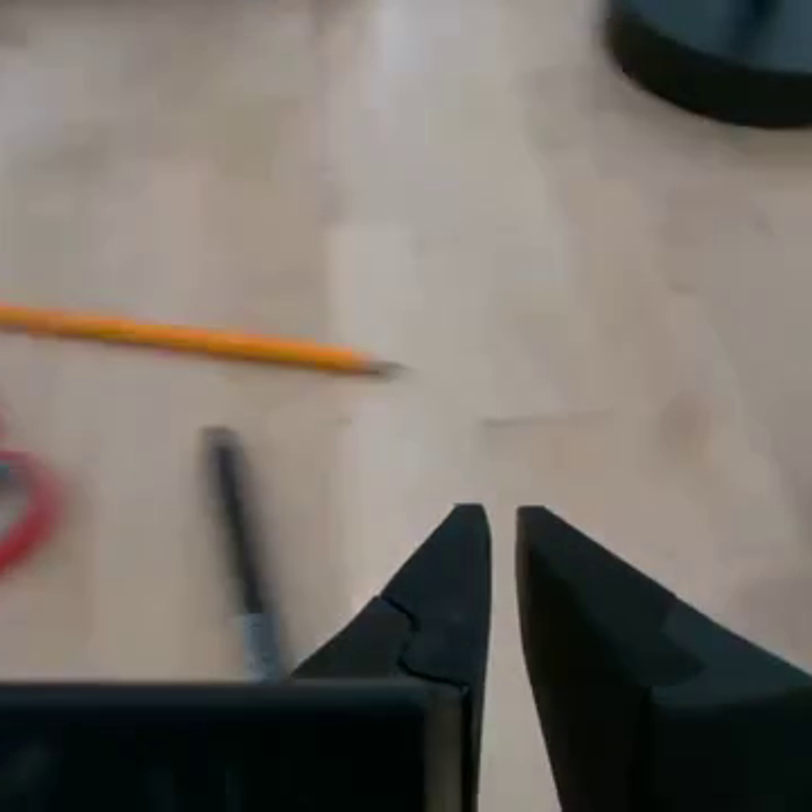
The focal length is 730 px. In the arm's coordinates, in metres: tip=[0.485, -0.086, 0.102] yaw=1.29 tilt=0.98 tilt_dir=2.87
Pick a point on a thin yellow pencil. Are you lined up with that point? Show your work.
Thin yellow pencil: pixel (143, 334)
Spot straight below the gripper: (471, 708)
Gap right in the picture ~ -0.112 m
Gap up in the picture ~ 0.122 m
Picture right, in the arm's axes = (cos(yaw), sin(yaw)) = (cos(1.29), sin(1.29)) = (0.277, 0.961)
Picture up, in the arm's axes = (-sin(yaw), cos(yaw)) = (-0.961, 0.277)
Move = gap right * picture right + gap up * picture up = -0.112 * (0.277, 0.961) + 0.122 * (-0.961, 0.277) = (-0.148, -0.074) m
Goal = tip + move = (0.485, -0.086) + (-0.148, -0.074) = (0.337, -0.160) m
Distance to move = sqrt((-0.148)**2 + (-0.074)**2) = 0.165 m
Lined up (within 0.02 m)? 0.165 >= 0.02, so no
